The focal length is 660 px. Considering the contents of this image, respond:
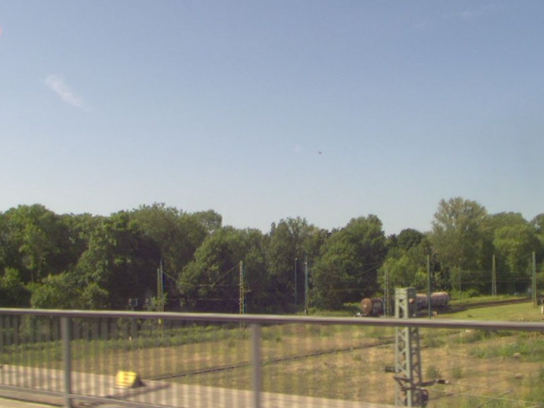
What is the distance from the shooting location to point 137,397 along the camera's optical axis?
717 cm

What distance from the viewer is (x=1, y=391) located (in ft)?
25.1

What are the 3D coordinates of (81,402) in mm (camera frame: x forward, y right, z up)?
(6839, -2052, -2048)

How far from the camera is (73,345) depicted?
21.8 feet

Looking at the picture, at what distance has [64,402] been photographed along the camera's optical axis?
7.01m

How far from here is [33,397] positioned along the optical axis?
23.7ft

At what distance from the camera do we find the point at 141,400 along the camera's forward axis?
23.0 feet

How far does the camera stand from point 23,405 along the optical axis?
22.2ft

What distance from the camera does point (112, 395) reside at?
7078 mm

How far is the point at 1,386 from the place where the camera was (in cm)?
718
